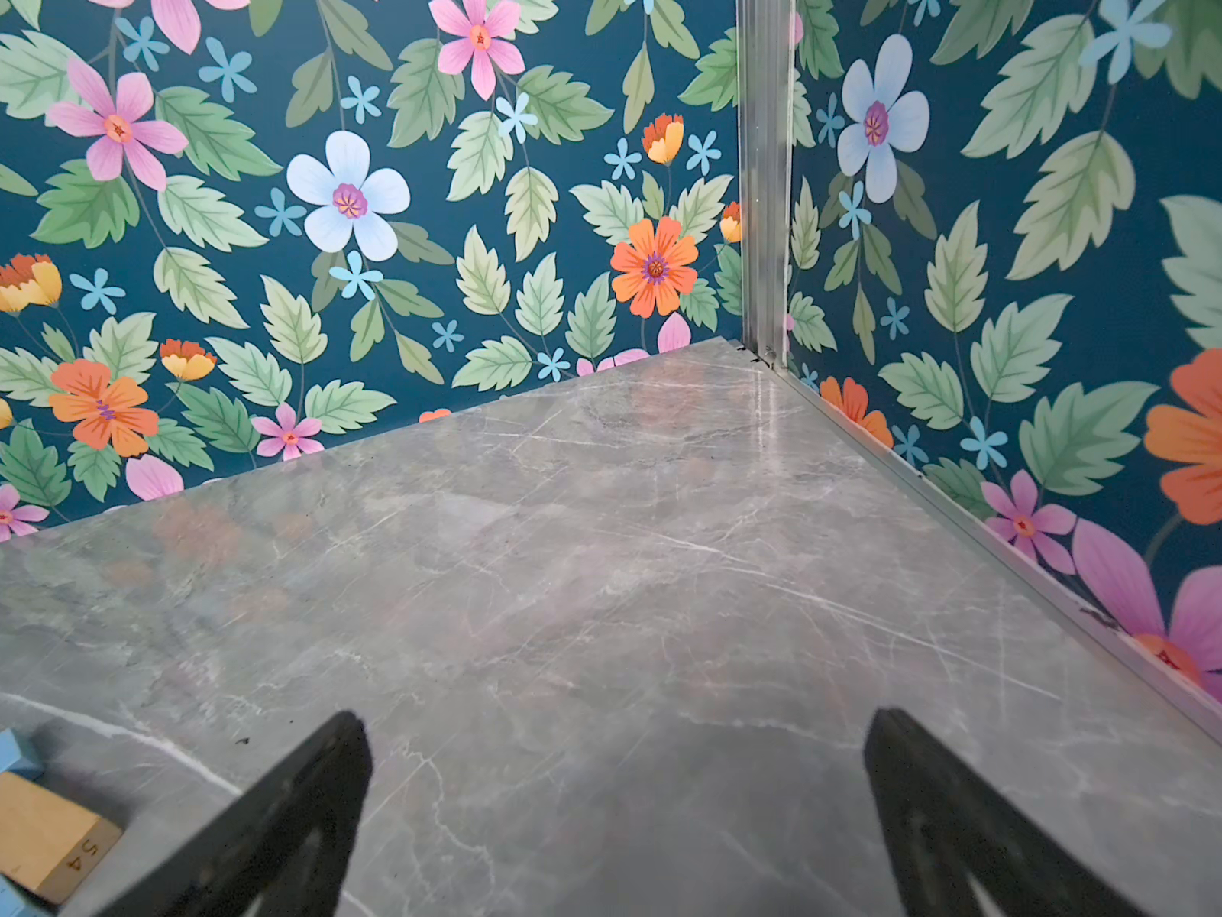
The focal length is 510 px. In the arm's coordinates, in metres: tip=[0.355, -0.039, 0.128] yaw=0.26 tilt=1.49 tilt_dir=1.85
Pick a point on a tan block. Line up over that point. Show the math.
Tan block: at (38, 838)
Spot straight below the gripper: below the image
Error right in the image ~ -0.256 m
Error up in the image ~ 0.048 m
Image right, in the arm's axes = (cos(yaw), sin(yaw)) = (cos(0.26), sin(0.26)) = (0.966, 0.257)
Image up, in the arm's axes = (-sin(yaw), cos(yaw)) = (-0.257, 0.966)
Move = error right * image right + error up * image up = -0.256 * (0.966, 0.257) + 0.048 * (-0.257, 0.966) = (-0.260, -0.019) m
Target = tip + move = (0.355, -0.039) + (-0.260, -0.019) = (0.095, -0.058) m
Distance to move = sqrt((-0.260)**2 + (-0.019)**2) = 0.261 m
Lined up already (within 0.02 m)? 0.261 >= 0.02, so no
